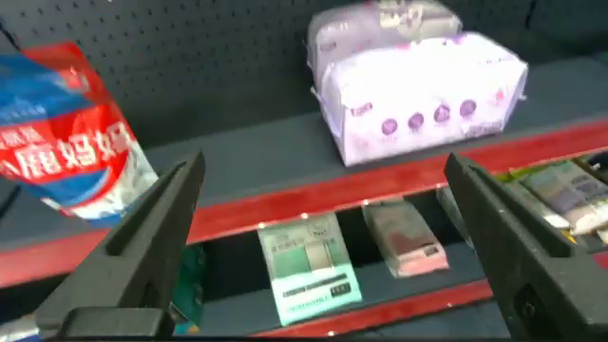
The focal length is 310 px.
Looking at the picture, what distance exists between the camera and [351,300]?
0.629 meters

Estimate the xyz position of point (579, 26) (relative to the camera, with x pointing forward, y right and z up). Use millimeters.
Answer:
(560, 493, 270)

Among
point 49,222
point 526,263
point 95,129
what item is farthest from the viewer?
point 49,222

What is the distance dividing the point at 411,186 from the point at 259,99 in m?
0.276

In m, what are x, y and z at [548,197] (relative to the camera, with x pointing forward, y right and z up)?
(0.751, 0.591, -0.049)

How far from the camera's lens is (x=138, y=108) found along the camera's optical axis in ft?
1.767

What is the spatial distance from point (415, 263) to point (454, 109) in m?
0.423

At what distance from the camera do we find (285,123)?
449 millimetres

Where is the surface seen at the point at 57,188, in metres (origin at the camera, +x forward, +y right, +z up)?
(0.312, -0.248, -0.012)

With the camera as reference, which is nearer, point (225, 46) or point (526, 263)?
point (526, 263)

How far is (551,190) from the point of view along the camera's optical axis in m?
0.750

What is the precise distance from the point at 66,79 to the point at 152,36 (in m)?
0.292

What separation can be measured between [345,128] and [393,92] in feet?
0.198

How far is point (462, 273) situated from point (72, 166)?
2.353ft

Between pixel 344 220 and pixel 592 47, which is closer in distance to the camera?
pixel 592 47

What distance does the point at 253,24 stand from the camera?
51.5 centimetres

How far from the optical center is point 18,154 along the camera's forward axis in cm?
28.8

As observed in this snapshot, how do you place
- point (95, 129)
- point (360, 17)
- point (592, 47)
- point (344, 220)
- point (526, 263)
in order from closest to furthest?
point (526, 263) → point (95, 129) → point (360, 17) → point (592, 47) → point (344, 220)

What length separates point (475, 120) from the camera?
0.345 meters

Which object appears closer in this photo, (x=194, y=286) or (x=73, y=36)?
(x=73, y=36)

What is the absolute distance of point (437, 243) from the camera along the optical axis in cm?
68.3

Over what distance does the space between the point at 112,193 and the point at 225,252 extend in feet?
1.498

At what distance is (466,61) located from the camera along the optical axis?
0.317m
